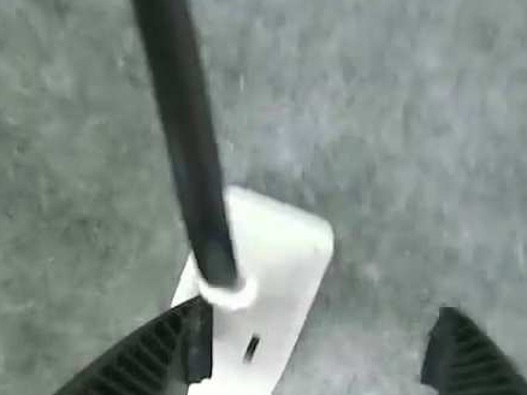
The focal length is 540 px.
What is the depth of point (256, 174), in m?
0.138
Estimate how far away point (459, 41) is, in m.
0.128
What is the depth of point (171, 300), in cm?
14.9
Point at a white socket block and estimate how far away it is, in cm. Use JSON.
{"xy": [256, 310], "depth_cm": 14.4}
